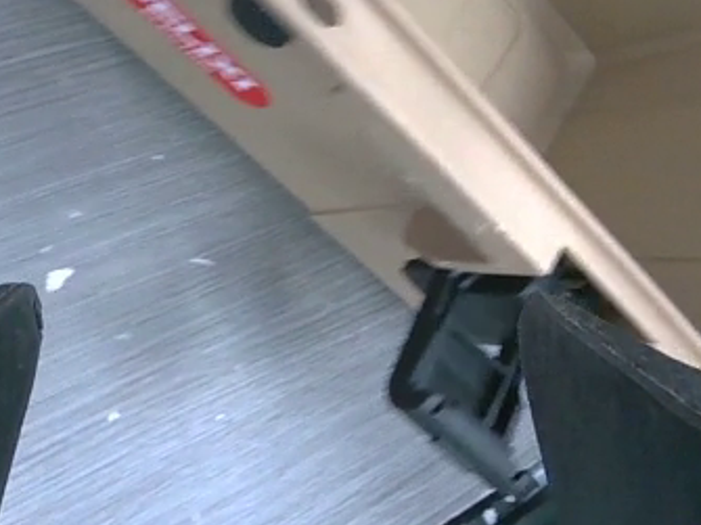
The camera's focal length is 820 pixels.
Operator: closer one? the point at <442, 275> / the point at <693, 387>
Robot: point at <693, 387>
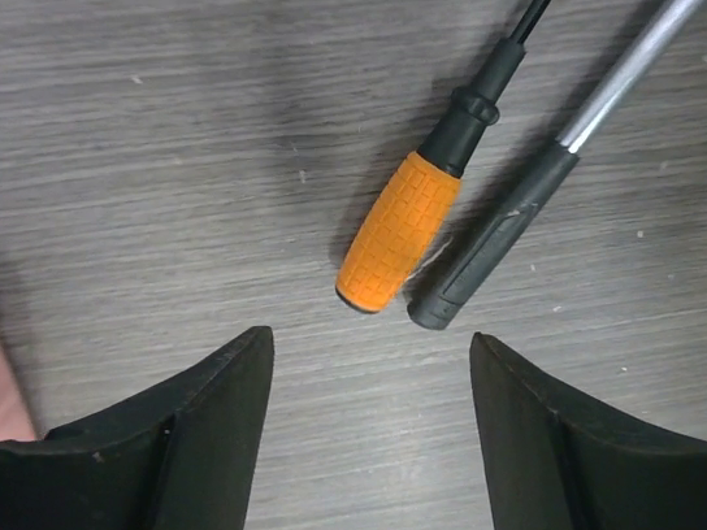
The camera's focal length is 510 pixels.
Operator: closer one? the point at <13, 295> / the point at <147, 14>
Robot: point at <147, 14>
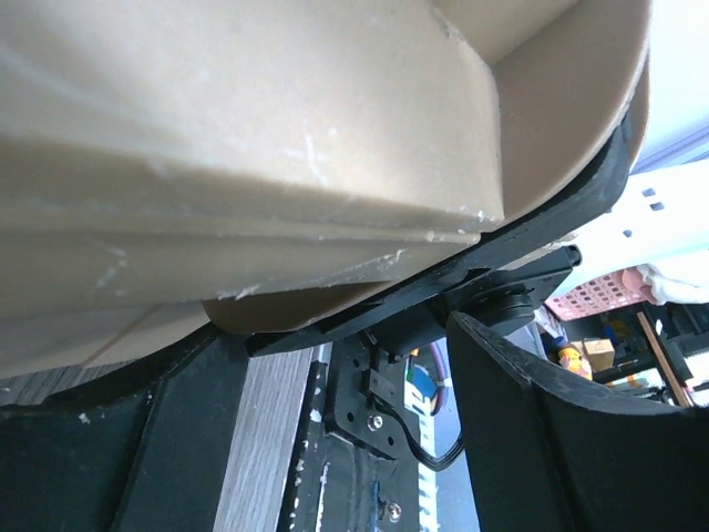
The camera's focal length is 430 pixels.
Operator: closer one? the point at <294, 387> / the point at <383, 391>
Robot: point at <294, 387>
